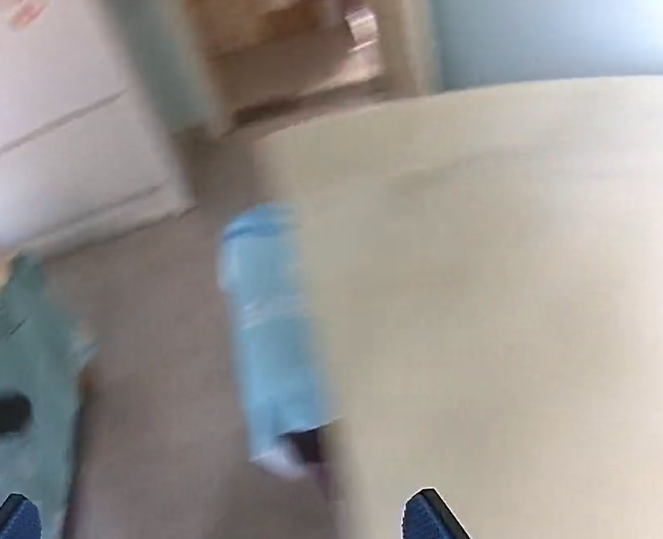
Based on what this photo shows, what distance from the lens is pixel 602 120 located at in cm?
44.3

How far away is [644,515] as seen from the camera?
0.623 ft

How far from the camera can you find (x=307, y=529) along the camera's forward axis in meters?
0.904

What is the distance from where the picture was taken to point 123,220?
1786 mm

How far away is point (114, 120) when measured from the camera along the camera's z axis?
5.086 feet

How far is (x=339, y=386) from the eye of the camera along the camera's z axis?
27.1cm

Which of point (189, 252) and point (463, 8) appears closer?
point (463, 8)

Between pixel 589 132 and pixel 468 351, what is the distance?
291 mm

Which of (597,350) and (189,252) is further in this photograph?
(189,252)

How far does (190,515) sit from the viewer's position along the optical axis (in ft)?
3.127

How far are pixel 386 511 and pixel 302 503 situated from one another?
32.15 inches

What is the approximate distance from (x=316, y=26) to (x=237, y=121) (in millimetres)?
1453

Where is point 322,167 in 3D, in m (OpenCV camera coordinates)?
(-0.006, -0.088, 0.437)

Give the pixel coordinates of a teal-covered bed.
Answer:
[25, 389]

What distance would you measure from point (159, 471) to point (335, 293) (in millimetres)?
928

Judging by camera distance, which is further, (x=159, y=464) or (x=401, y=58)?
(x=401, y=58)

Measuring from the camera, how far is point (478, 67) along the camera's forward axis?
1.373 metres

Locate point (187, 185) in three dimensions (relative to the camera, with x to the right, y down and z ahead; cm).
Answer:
(-52.6, -32.5, 185.3)
